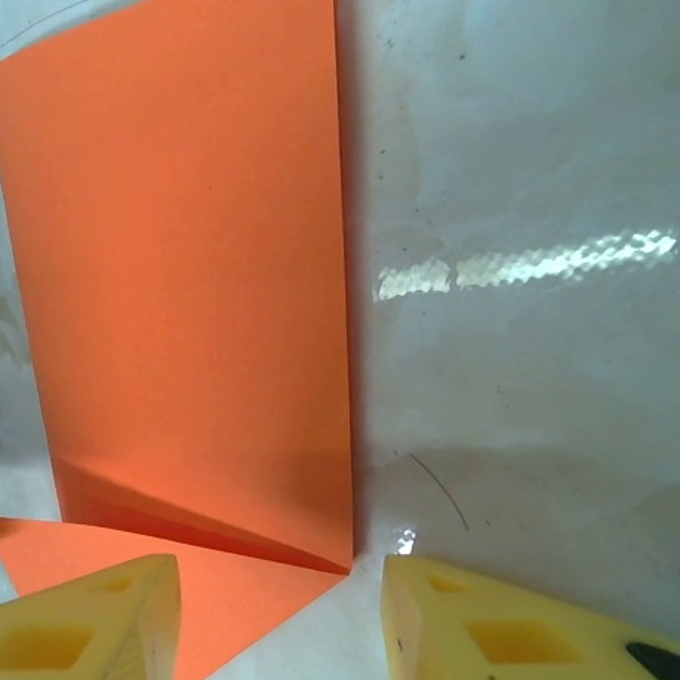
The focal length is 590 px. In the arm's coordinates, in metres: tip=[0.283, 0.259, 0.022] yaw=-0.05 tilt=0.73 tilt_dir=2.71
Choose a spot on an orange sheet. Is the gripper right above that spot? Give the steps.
Orange sheet: at (165, 132)
Spot straight below the gripper: (331, 548)
Error right in the picture ≈ -0.035 m
Error up in the picture ≈ 0.073 m
Picture right, in the arm's axes = (cos(yaw), sin(yaw)) = (cos(-0.05), sin(-0.05)) = (0.999, -0.050)
Picture up, in the arm's axes = (-sin(yaw), cos(yaw)) = (0.050, 0.999)
Move = error right · picture right + error up · picture up = -0.035 · (0.999, -0.050) + 0.073 · (0.050, 0.999) = (-0.031, 0.075) m
New position = tip + move = (0.283, 0.259) + (-0.031, 0.075) = (0.252, 0.334) m
Length of the move = √((-0.031)² + 0.075²) = 0.081 m
Lined up (within 0.02 m)? 0.081 ≥ 0.02, so no
